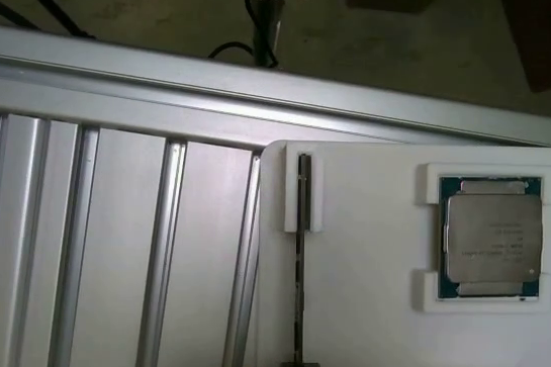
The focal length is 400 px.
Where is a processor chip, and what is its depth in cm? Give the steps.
Position in the image: (490, 244)
Edge pixels: (490, 178), (490, 295)
Apparent size = 295 - 178 = 117 px
Real size ≈ 5.1 cm
Distance = focal length * real size / apparent size = 400 * 5.1 / 117 = 17.4 cm
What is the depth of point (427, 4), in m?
1.040
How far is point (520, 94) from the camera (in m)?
1.066
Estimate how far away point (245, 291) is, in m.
0.185
